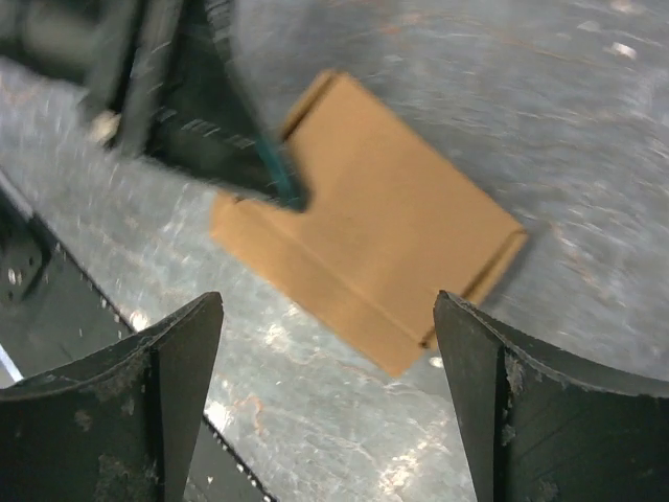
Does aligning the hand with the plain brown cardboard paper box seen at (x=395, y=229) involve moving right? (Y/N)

Y.

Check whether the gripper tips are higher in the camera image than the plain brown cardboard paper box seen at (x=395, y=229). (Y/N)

N.

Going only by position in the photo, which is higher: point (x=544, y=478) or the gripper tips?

The gripper tips.

